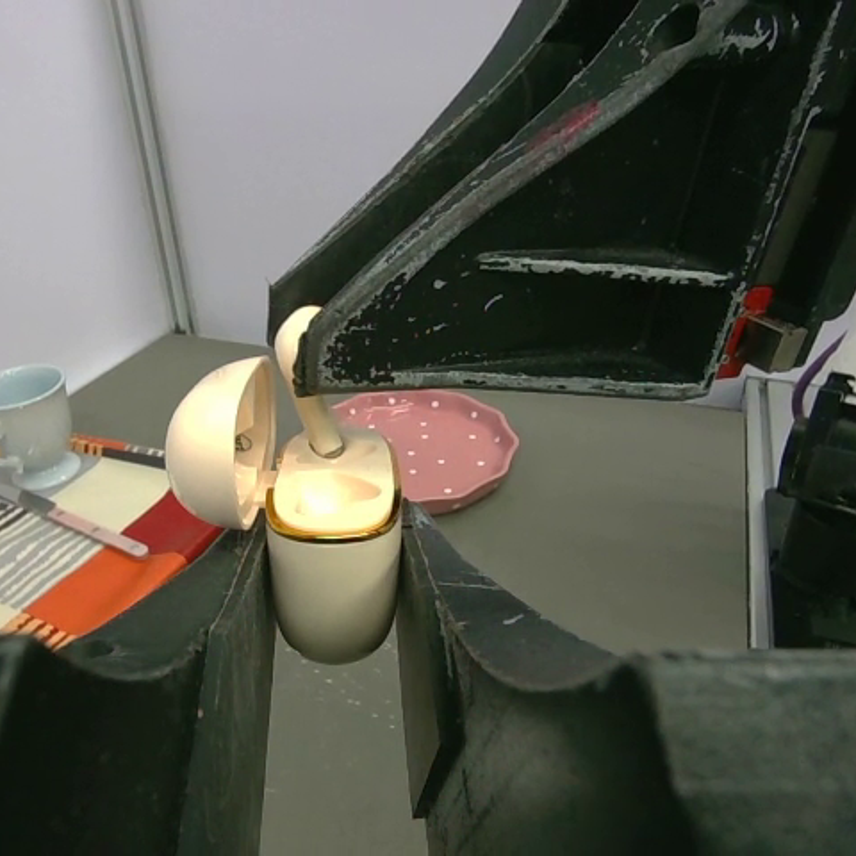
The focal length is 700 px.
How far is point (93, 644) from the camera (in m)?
0.07
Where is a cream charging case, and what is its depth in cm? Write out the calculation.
Pixel: (332, 509)
Edges: (208, 374), (393, 614)
Size in pixels = √((393 - 208)² + (614 - 374)²) = 303 px
True size ≈ 5.2 cm
Depth = focal length · true size / size in pixels = 700 · 5.2 / 303 = 12.0 cm
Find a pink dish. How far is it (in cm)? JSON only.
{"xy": [455, 444], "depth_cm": 65.1}
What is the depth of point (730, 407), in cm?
72.5
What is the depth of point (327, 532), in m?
0.11
